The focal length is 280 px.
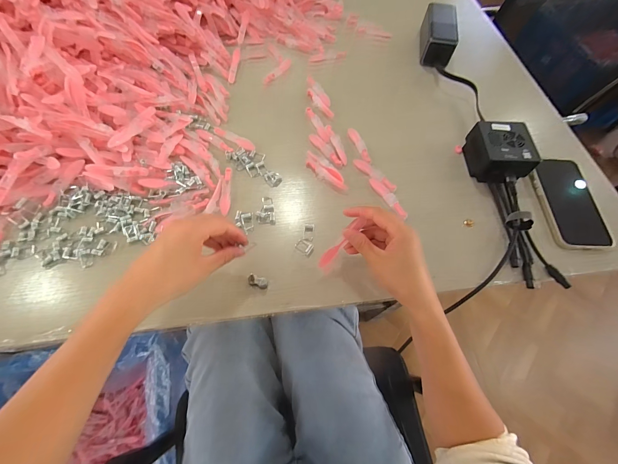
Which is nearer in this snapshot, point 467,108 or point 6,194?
point 6,194

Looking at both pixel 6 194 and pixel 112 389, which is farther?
pixel 112 389

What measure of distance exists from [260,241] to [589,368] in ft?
4.547

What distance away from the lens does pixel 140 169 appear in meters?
0.389

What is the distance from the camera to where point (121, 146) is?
39.8 cm

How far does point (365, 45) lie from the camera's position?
564 millimetres

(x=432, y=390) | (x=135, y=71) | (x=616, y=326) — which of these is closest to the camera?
(x=432, y=390)

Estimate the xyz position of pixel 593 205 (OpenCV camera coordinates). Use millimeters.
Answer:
(402, -37, 396)

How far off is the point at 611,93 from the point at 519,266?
4.756 feet

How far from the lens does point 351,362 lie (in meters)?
0.401

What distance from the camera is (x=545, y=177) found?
460mm

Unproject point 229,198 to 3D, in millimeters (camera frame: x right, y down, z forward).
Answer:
(-114, -49, 401)

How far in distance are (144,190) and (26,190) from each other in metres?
0.152

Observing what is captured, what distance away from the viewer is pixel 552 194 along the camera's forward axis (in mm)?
452

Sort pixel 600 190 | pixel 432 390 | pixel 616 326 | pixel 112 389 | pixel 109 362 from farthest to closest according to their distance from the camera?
pixel 616 326 > pixel 112 389 > pixel 600 190 > pixel 432 390 > pixel 109 362

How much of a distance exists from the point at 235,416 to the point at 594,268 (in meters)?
0.513

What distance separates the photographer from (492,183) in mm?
405

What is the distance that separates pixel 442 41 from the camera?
19.57 inches

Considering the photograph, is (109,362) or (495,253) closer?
(109,362)

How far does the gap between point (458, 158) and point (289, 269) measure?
0.319 metres

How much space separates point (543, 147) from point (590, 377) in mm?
1053

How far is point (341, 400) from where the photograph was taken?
0.375 meters

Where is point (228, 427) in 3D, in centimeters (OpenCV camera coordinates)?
(-10.6, 25.5, 36.6)
